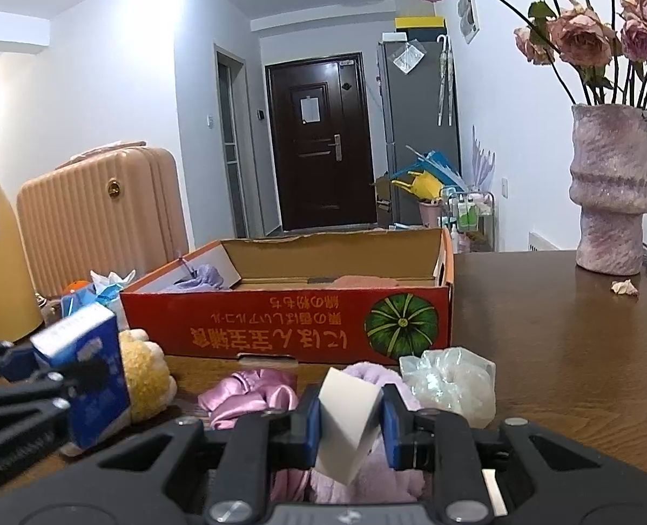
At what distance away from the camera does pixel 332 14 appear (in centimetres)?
398.0

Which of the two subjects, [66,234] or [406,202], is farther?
[406,202]

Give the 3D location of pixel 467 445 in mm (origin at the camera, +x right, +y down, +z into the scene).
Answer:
(30, 38, 74)

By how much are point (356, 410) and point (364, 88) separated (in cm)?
483.3

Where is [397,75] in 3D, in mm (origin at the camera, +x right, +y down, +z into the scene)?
(531, -1429, 2779)

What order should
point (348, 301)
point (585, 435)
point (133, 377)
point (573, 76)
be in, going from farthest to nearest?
1. point (573, 76)
2. point (348, 301)
3. point (133, 377)
4. point (585, 435)

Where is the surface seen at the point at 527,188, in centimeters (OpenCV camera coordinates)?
(80.0, -31.1, 143.5)

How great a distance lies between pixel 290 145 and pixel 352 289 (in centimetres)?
470.9

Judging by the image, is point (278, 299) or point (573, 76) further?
point (573, 76)

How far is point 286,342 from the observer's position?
0.34 m

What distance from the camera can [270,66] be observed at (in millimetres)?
4525

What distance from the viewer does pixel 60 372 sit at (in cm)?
16.6

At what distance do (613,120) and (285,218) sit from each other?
185.91 inches

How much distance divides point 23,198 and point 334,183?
4388mm

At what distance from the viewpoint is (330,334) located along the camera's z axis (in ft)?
1.07

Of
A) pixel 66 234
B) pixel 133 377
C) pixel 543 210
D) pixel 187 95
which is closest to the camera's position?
pixel 133 377

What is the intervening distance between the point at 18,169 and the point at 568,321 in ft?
13.62

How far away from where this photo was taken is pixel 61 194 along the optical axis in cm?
55.9

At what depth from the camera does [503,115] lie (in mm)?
1645

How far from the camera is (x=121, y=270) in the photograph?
1.911 ft

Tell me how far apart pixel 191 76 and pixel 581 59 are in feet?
10.12

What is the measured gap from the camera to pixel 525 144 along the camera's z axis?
4.591 ft

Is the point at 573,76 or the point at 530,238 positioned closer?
the point at 573,76
